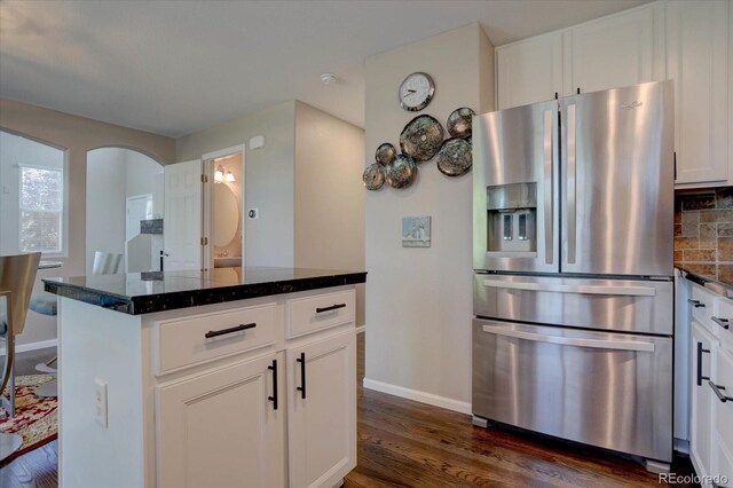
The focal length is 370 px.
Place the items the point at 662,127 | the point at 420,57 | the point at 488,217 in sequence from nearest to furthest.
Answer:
the point at 662,127 → the point at 488,217 → the point at 420,57

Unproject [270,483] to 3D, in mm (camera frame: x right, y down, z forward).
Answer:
(-329, 824, 1277)

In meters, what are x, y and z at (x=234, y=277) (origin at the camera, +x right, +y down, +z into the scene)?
(-0.50, 0.13, 1.41)

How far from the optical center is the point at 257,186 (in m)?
4.07

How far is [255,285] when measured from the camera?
3.98ft

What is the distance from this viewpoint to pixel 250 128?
4.14 m

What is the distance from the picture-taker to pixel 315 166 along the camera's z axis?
3.95 m

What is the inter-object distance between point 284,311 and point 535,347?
4.58 feet

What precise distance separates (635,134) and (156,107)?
13.7ft

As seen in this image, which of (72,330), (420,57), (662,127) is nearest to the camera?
(72,330)

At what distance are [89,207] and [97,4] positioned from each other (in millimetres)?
6003

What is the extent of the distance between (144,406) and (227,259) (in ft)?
13.4

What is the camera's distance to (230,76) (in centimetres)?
319

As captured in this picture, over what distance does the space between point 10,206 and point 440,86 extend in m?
6.93

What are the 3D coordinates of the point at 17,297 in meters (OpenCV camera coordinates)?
(-2.13, 0.33, 2.28)

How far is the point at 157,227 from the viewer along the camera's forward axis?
5031 millimetres

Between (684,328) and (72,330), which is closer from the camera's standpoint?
(72,330)

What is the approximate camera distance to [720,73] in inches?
78.0

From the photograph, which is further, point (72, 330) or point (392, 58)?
point (392, 58)

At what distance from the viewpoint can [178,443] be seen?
1.02 m

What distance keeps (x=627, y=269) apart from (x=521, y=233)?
20.8 inches

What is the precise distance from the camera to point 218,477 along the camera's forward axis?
3.66 feet

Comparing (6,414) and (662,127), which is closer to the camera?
(662,127)
